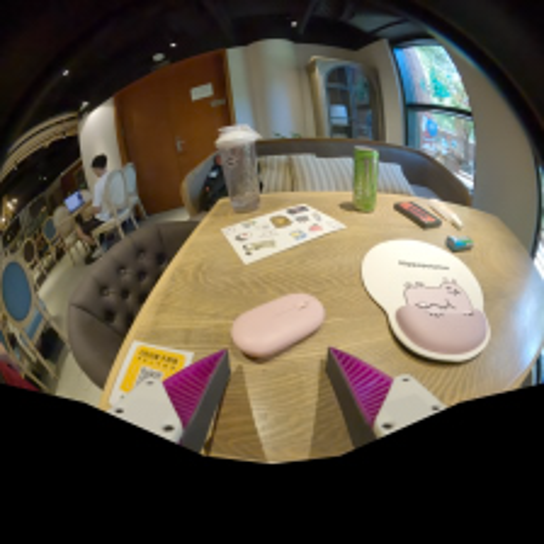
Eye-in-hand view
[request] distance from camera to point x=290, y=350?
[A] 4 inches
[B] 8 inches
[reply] [B]
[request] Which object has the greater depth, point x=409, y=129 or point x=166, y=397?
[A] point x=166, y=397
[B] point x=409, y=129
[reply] [B]
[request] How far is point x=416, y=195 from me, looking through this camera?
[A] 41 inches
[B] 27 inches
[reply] [A]
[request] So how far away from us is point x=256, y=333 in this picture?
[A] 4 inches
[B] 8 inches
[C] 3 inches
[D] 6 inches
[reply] [B]
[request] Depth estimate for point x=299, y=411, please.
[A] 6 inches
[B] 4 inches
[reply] [A]
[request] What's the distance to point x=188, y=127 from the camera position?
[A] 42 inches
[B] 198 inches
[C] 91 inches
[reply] [C]
